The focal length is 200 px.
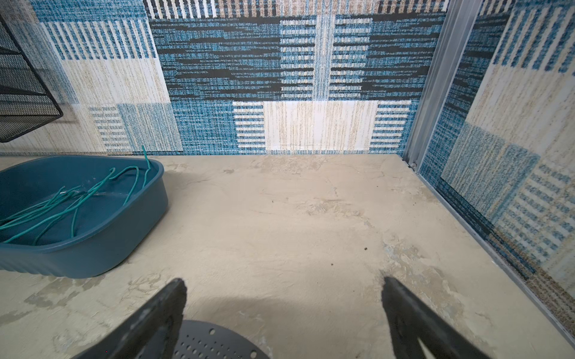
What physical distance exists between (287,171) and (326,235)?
0.17 m

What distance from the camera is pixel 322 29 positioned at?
38.6 centimetres

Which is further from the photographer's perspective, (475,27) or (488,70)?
(475,27)

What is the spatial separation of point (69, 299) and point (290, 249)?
242 mm

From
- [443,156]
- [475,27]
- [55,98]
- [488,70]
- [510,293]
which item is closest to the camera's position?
[510,293]

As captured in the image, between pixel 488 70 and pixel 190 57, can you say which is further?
pixel 190 57

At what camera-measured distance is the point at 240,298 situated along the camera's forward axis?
0.698 ft

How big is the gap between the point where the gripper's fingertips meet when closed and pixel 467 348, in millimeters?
65

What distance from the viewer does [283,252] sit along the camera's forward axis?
25.8 cm

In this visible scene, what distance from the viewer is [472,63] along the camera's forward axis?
1.128 ft

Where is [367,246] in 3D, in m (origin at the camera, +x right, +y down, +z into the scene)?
(0.108, 0.085, 0.263)

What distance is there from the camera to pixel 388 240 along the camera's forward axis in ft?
0.89

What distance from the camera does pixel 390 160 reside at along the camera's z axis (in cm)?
44.2

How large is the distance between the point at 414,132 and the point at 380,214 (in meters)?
0.26

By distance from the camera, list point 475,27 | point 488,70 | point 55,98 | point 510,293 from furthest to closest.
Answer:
point 55,98 > point 475,27 > point 488,70 > point 510,293

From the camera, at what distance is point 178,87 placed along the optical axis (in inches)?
17.53

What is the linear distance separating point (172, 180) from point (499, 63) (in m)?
0.56

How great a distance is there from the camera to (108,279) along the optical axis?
230mm

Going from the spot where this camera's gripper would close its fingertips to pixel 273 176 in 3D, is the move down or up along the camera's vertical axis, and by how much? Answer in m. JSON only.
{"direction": "up", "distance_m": 0.052}

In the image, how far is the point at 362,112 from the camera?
0.46 meters

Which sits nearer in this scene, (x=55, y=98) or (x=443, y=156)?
(x=443, y=156)

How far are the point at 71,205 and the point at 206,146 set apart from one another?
0.863 feet

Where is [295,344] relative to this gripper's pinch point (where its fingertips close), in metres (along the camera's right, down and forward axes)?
(0.011, 0.089, 0.086)

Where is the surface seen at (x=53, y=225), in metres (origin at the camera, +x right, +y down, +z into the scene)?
(-0.335, 0.066, 0.293)

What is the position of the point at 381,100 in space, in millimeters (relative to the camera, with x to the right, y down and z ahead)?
(213, -158, 444)

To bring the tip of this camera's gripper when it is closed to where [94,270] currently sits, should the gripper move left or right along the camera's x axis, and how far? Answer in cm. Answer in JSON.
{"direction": "left", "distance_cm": 20.6}

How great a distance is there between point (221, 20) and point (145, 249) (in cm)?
39.1
